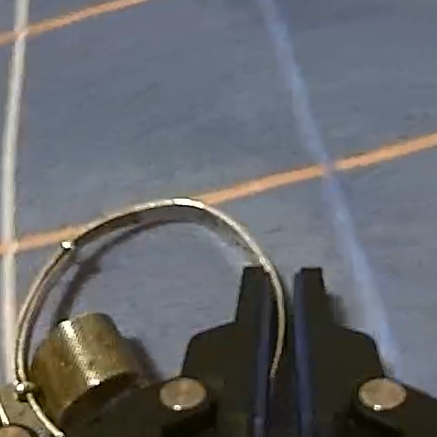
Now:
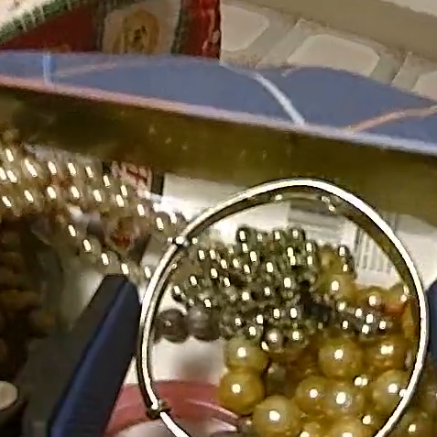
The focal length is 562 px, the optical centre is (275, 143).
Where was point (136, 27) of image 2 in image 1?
out of view
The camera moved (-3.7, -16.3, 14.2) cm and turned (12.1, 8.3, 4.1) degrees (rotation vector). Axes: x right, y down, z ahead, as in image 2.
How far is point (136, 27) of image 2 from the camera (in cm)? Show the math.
Same point in image 1: out of view, so can't triangulate
Estimated depth ≈ 39.9 cm
